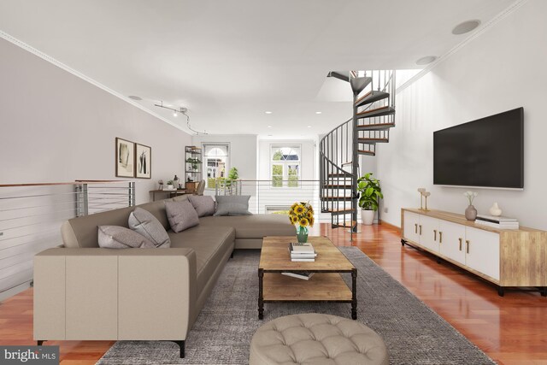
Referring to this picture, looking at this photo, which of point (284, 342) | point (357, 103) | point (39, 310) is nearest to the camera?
point (284, 342)

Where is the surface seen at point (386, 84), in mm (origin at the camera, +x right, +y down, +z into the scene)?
(2212, -1920, 5340)

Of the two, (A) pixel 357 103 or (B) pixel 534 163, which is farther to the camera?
(A) pixel 357 103

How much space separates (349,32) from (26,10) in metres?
3.17

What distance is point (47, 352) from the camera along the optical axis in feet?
5.43

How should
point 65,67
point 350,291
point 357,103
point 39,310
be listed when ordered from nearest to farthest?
1. point 39,310
2. point 350,291
3. point 65,67
4. point 357,103

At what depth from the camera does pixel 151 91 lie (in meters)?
4.93

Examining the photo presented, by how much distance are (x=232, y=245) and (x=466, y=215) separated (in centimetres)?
283

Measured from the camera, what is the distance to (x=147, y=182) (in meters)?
6.31

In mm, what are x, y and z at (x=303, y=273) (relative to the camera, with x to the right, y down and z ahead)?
(281, 840, 2533)

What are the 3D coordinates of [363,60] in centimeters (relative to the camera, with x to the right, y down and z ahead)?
(124, -168, 375)

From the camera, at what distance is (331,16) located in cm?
272

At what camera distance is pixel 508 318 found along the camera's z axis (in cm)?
215

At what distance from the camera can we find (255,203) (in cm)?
1013

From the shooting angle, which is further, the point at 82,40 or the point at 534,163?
the point at 82,40

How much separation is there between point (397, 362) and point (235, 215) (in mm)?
3161

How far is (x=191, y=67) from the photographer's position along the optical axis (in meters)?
3.92

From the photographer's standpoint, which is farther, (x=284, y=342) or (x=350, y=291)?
(x=350, y=291)

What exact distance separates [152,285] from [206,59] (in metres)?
3.04

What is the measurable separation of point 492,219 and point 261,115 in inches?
207

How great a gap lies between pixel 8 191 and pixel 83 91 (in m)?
1.92

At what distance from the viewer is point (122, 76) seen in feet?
13.8

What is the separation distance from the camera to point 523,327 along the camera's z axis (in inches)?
79.5
